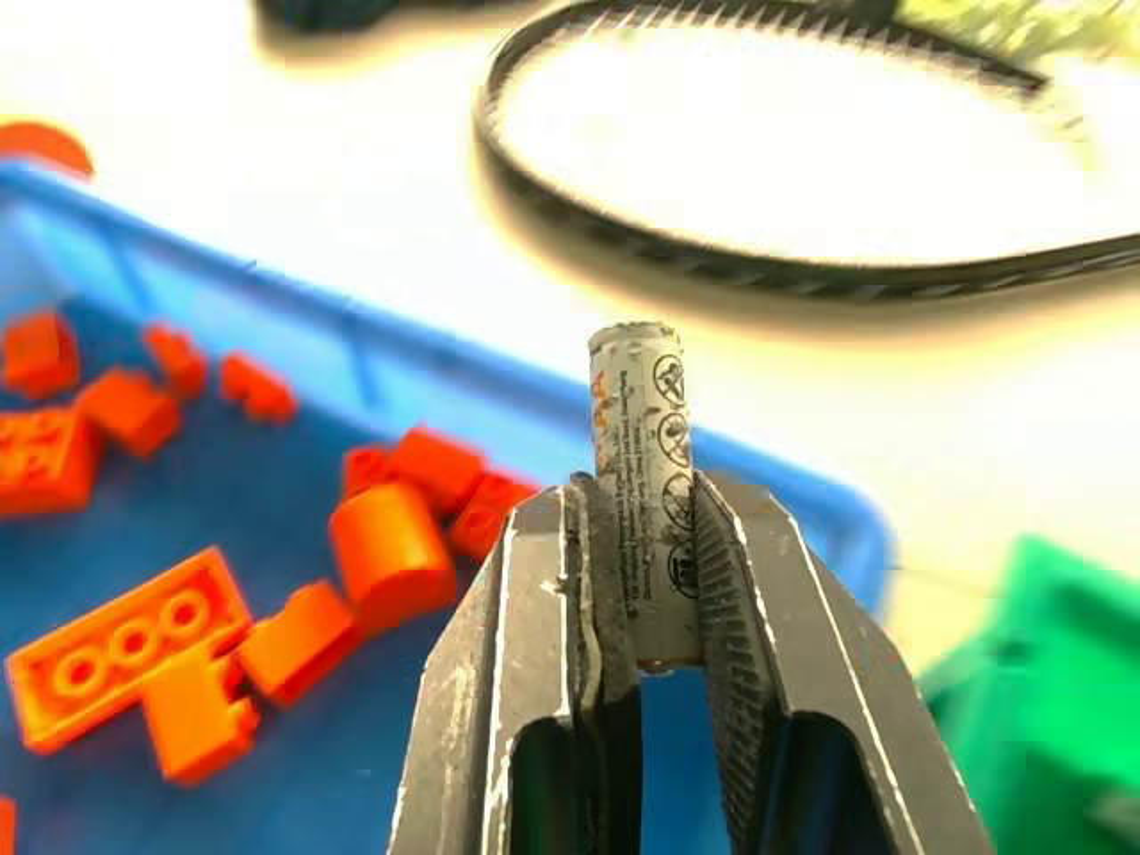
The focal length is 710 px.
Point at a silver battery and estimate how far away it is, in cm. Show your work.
Location: (643, 449)
Opposite edges: (632, 323), (660, 669)
Apparent span = √((660 − 632)² + (669 − 323)²) = 347 px
Physical span ≈ 4.7 cm
Depth = focal length × physical span / apparent span = 710 × 4.7 / 347 = 9.6 cm
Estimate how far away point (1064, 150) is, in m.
0.349
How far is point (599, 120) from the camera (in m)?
0.383
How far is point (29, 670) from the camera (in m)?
0.201
